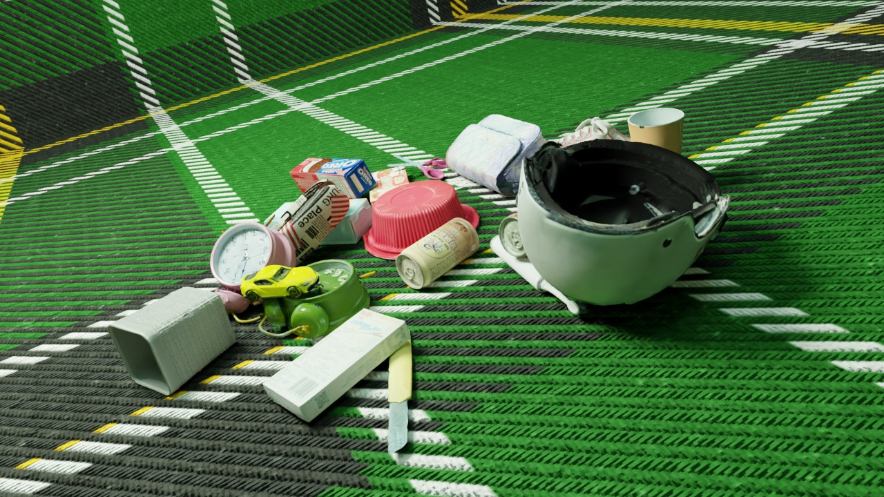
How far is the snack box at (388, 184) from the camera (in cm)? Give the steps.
Edges: (369, 193), (406, 171)
Actual size ≈ 8.1 cm
Size in pixels = √((406 - 369)² + (193 - 171)²) = 43 px
Focal length ≈ 630 px
Depth = focal length × actual size / size in pixels = 630 × 8.1 / 43 = 118.7 cm
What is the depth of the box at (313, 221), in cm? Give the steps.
Edges: (287, 238), (343, 192)
Actual size ≈ 11.3 cm
Size in pixels = √((343 - 287)² + (238 - 192)²) = 72 px
Depth = focal length × actual size / size in pixels = 630 × 11.3 / 72 = 98.9 cm
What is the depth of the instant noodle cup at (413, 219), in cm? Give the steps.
Edges: (366, 249), (472, 208)
Actual size ≈ 18.3 cm
Size in pixels = √((472 - 366)² + (249 - 208)²) = 114 px
Depth = focal length × actual size / size in pixels = 630 × 18.3 / 114 = 101.1 cm
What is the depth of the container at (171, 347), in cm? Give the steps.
Edges: (124, 366), (227, 312)
Actual size ≈ 14.8 cm
Size in pixels = √((227 - 124)² + (366 - 312)²) = 116 px
Depth = focal length × actual size / size in pixels = 630 × 14.8 / 116 = 80.4 cm
